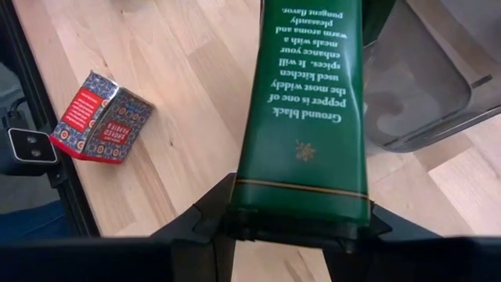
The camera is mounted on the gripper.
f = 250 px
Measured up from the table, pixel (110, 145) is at 3.3 cm.
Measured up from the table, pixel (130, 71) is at 0.0 cm.
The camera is 26.3 cm above the table.
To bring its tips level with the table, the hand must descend 15.2 cm.
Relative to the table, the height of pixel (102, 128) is 5.4 cm.
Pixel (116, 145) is 2.6 cm above the table.
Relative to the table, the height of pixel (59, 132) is 6.7 cm.
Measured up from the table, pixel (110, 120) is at 5.1 cm.
